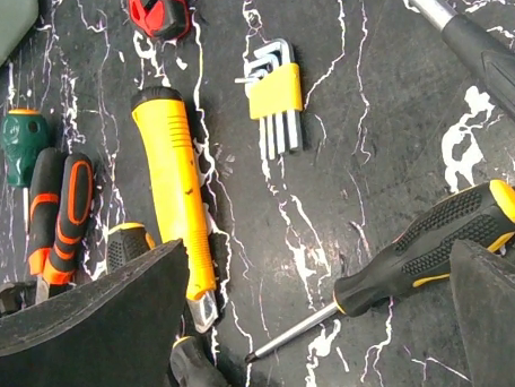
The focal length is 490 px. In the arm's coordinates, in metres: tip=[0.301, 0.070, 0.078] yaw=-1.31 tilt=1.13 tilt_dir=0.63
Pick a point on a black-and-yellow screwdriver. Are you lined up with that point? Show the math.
Black-and-yellow screwdriver: at (433, 243)
Where the gripper would land, going straight down: (391, 249)
Offset right in the picture ≈ 0.019 m
Offset up in the picture ≈ 0.001 m
Picture right, in the arm's axes = (cos(yaw), sin(yaw)) = (cos(-1.31), sin(-1.31)) = (0.258, -0.966)
Picture up, in the arm's axes = (-sin(yaw), cos(yaw)) = (0.966, 0.258)
Move = offset right · picture right + offset up · picture up = 0.019 · (0.258, -0.966) + 0.001 · (0.966, 0.258) = (0.006, -0.018) m
Goal = tip + move = (0.301, 0.070) + (0.006, -0.018) = (0.307, 0.052) m
Distance to move = √(0.006² + (-0.018)²) = 0.019 m
Lined up (within 0.02 m)? 0.019 < 0.02, so yes
